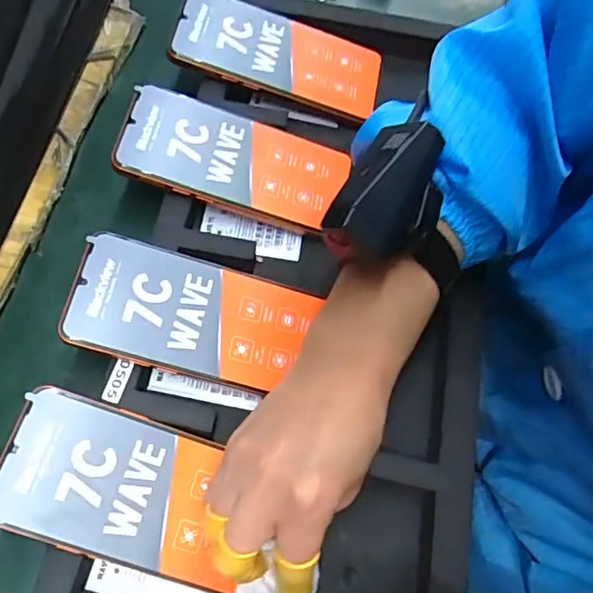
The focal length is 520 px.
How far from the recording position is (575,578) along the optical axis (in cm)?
35.6

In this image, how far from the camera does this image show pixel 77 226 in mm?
378

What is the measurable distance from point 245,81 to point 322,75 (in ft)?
0.205

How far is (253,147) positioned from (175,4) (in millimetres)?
177

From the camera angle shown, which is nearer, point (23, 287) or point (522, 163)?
point (522, 163)

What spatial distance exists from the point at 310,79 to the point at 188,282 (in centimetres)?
19.9

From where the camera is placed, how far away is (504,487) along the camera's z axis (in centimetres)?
35.5

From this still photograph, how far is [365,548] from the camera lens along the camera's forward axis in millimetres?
287

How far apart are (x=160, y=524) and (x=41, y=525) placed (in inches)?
2.35

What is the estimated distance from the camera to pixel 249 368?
31.6 centimetres

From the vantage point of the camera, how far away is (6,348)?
0.330m

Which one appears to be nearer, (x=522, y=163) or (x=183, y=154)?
(x=522, y=163)

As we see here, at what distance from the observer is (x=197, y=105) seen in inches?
15.07

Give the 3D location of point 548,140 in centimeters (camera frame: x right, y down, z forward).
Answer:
(12.3, -7.5, 28.3)

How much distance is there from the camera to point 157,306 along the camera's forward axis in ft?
1.028

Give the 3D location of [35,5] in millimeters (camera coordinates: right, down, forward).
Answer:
(-171, -188, 344)

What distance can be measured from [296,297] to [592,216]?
0.164 m

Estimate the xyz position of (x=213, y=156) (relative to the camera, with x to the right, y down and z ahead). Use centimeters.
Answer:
(-5.9, -9.6, 37.2)

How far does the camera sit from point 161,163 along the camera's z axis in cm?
35.8

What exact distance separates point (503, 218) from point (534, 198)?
0.70 inches

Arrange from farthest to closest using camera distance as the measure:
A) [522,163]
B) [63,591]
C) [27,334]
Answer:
[27,334], [522,163], [63,591]

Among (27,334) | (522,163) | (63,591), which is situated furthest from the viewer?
(27,334)

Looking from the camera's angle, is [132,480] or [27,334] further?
[27,334]
